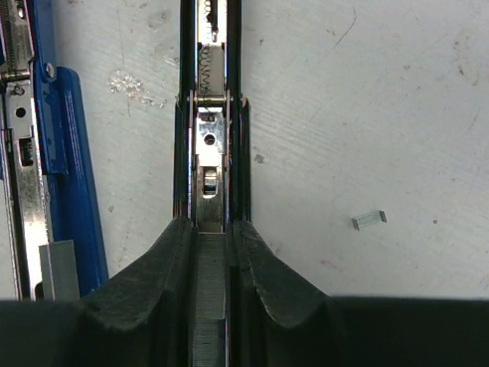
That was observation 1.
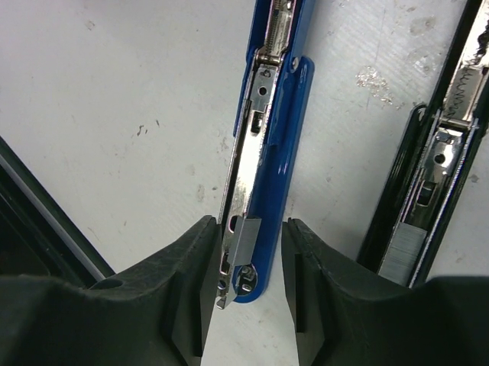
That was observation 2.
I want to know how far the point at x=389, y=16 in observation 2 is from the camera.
About 6.2 inches.

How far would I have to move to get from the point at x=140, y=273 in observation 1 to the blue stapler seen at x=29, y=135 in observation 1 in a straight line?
About 3.9 inches.

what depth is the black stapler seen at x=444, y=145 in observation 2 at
About 5.2 inches.

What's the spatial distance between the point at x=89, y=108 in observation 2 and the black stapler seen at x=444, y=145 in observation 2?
About 9.2 inches.

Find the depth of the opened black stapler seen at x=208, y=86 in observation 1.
About 6.4 inches.

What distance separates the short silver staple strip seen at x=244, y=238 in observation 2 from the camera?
About 7.0 inches.

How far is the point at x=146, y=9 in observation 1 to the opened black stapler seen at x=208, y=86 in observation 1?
About 2.2 inches.

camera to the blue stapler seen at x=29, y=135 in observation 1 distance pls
About 6.4 inches.

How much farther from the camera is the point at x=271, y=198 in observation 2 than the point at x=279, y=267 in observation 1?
3.4 inches.

